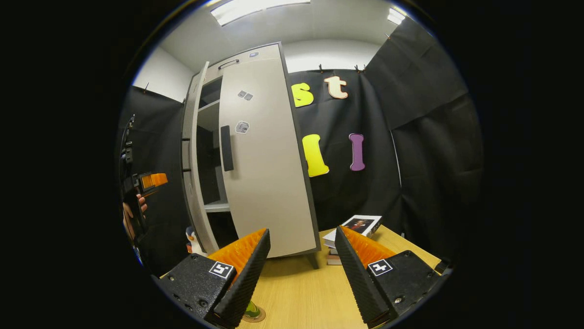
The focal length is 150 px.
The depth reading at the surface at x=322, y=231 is 70.7 cm.
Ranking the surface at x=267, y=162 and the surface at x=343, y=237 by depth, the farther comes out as the surface at x=267, y=162.
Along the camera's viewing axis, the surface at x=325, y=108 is 86.6 cm out.
